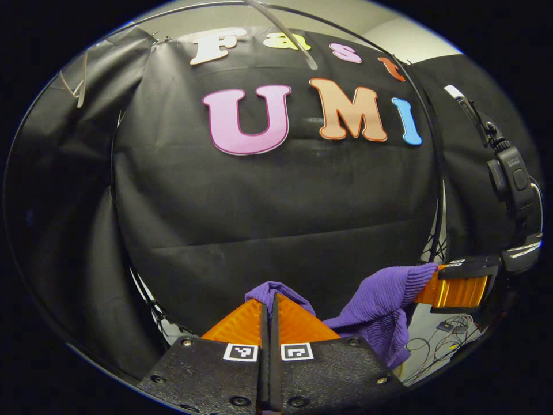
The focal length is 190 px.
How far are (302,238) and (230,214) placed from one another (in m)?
0.23

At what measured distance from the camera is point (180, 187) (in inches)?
18.57

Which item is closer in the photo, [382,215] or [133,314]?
[133,314]

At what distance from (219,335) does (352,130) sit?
68.2cm

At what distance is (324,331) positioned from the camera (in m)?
0.08

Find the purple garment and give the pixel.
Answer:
(383, 302)

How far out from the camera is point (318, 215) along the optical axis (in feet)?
1.86

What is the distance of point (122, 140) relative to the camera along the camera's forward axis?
1.316 feet

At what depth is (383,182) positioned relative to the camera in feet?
1.96

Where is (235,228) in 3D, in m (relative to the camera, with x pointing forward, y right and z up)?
(0.515, -0.116, -0.068)

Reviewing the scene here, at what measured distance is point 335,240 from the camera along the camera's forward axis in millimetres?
586

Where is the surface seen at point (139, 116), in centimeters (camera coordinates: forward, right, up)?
(41.4, -45.2, 35.1)

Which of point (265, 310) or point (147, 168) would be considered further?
point (147, 168)

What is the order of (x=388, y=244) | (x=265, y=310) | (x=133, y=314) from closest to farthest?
(x=265, y=310), (x=133, y=314), (x=388, y=244)

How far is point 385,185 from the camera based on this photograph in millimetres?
598

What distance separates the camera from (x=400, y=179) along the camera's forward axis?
0.61m

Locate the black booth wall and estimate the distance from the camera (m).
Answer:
[276,202], 0.536 m

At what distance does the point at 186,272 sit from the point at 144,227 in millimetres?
205

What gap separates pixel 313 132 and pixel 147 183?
542 mm
